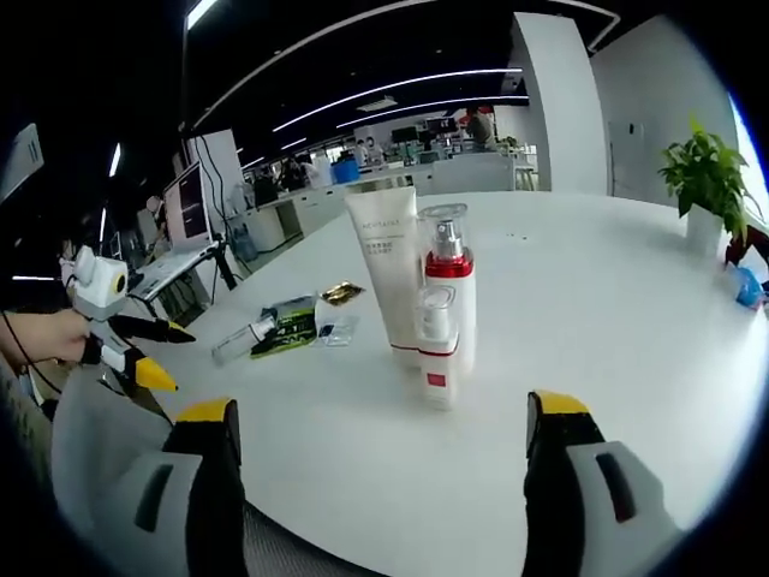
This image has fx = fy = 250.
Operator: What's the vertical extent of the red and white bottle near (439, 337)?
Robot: Its top is 12.1 cm up.
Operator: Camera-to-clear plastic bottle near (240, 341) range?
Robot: It's 34.3 cm away.
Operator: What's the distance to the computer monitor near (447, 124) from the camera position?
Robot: That's 402.3 cm.
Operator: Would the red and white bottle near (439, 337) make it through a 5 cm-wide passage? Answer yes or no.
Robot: yes
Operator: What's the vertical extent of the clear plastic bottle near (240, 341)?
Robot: Its top is 2.9 cm up.
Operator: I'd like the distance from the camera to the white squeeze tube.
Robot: Somewhere near 19.8 cm.
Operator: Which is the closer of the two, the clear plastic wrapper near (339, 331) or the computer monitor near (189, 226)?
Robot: Should be the clear plastic wrapper.
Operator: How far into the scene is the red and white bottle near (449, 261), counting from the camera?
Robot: I'd say 18.6 cm.
